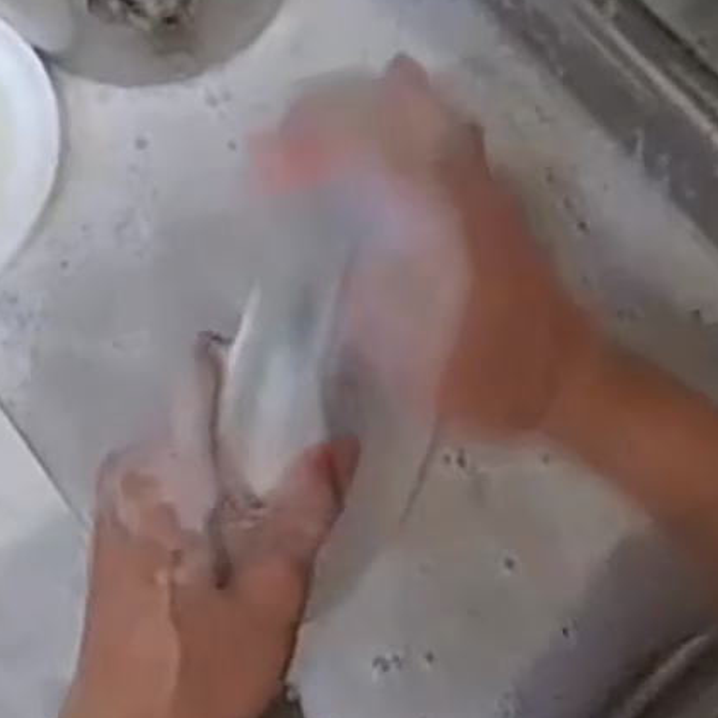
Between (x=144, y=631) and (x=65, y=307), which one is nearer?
(x=144, y=631)

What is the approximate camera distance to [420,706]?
0.581 metres

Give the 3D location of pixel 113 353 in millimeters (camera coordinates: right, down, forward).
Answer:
(-125, -3, 616)

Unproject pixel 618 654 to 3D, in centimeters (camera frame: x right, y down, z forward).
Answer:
(11.8, 13.2, 57.7)

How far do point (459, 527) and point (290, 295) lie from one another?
0.783 feet

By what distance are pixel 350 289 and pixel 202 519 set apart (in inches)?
3.36

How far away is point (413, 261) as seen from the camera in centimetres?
38.6

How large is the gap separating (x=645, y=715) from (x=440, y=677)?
9.2 cm

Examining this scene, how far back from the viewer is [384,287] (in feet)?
1.276

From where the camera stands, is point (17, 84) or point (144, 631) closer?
point (144, 631)

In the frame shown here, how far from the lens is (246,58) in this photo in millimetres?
654

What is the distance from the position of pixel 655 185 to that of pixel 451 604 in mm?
234

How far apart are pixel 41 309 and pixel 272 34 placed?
0.644 ft

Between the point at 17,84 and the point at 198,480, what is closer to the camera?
the point at 198,480

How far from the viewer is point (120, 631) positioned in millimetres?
384

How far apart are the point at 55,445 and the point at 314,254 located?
27.2cm

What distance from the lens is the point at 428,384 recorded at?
1.301 ft

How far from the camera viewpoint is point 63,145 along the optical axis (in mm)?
632

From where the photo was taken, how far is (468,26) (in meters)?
0.650

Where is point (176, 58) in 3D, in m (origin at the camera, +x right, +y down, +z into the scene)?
(-0.094, -0.155, 0.610)

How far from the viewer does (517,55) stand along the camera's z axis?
642 millimetres
